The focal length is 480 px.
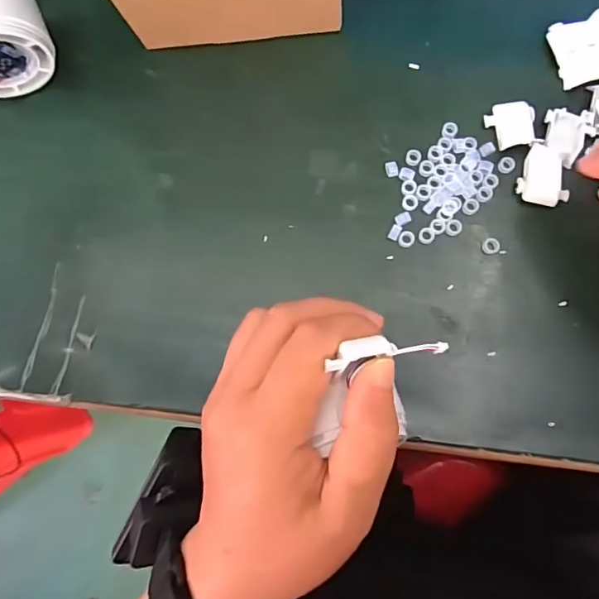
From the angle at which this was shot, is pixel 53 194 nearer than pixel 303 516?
No

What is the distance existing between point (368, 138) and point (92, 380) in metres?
0.208

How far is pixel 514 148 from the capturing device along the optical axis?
0.880ft

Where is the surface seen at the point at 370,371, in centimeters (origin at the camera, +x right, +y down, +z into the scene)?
(2.9, 2.6, 19.3)

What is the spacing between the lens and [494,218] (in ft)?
0.889

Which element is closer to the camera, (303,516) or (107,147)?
(303,516)

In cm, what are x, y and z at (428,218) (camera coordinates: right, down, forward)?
(7.6, -4.9, 27.2)

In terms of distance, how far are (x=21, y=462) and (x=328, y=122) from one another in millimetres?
856

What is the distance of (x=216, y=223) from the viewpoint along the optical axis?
289mm

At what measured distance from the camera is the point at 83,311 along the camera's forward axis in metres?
0.290

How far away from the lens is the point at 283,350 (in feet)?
0.651

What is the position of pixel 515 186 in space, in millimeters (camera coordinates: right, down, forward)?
(129, -68, 269)

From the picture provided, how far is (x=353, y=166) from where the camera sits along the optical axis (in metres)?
0.283

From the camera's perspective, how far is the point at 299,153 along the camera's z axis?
11.34 inches

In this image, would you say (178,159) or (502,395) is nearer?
(502,395)

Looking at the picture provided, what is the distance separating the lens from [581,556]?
379 mm

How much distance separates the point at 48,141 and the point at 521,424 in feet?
1.077

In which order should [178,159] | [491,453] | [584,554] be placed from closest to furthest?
[491,453] < [178,159] < [584,554]

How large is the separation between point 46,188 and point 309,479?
24.2 centimetres

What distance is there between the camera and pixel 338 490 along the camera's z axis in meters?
0.190

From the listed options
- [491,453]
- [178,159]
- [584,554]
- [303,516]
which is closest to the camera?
[303,516]

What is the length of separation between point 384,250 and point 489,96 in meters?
0.119

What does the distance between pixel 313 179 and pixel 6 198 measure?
19.4 centimetres
